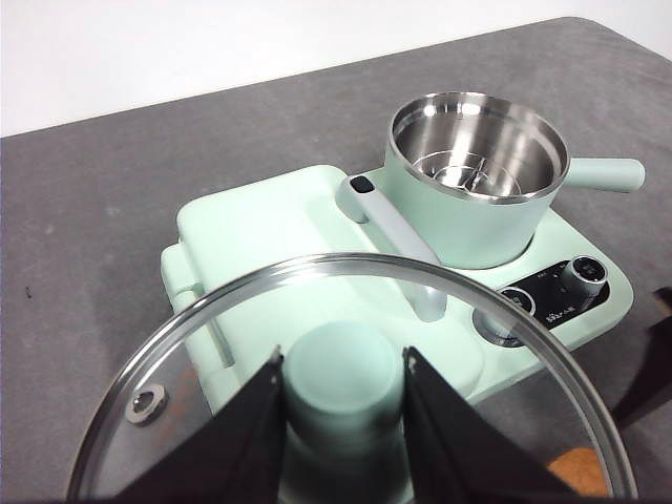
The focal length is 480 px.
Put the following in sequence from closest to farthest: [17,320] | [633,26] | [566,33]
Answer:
1. [17,320]
2. [566,33]
3. [633,26]

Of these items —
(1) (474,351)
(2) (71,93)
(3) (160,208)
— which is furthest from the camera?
(2) (71,93)

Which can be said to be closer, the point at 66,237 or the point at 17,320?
the point at 17,320

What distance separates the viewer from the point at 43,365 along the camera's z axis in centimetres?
40.8

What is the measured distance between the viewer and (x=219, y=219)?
1.359 feet

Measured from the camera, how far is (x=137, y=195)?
0.56 m

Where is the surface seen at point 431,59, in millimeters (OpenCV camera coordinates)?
(148, -329, 813)

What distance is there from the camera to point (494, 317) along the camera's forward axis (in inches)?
7.08

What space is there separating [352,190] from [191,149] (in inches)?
12.40

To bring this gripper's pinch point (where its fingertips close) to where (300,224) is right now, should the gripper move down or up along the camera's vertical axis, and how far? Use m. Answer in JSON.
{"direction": "up", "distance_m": 0.054}

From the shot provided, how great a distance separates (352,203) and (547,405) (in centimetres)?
23.9

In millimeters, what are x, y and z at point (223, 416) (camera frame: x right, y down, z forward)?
(-22, 30, 88)

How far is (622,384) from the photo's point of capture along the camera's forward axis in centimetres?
42.3

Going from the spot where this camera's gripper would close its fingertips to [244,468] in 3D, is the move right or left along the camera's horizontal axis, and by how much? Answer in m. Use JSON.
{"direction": "left", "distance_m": 0.017}

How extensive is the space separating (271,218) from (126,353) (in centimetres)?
17.3

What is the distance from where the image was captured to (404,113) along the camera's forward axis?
445 mm

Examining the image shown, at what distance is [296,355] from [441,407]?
0.04 metres

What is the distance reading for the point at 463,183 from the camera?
487 mm

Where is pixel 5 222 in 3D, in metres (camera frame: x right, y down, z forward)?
(-0.365, -0.033, 0.517)

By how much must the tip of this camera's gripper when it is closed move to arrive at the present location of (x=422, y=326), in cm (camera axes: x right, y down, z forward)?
(5.7, 2.4, 22.7)

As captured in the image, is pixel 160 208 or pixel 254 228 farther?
pixel 160 208

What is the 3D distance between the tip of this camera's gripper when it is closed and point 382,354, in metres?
0.02

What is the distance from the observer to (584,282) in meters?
0.40

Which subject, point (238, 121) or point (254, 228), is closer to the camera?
point (254, 228)

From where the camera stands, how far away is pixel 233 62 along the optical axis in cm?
69.7

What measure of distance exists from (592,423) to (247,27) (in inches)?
26.61

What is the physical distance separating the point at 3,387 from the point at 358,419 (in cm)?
41.5
